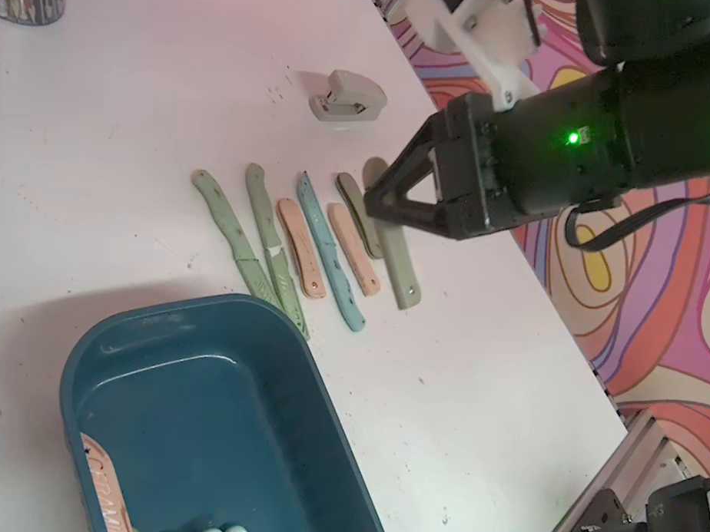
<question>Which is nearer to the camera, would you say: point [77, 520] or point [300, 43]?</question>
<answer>point [77, 520]</answer>
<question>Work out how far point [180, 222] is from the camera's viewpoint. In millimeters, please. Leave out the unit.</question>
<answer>417</answer>
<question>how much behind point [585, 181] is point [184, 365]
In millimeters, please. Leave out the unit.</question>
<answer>78</answer>
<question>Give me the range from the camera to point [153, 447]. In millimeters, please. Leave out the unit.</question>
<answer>311</answer>
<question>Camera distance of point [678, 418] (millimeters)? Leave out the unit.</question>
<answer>723</answer>
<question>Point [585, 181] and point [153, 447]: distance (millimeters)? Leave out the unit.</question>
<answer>285</answer>
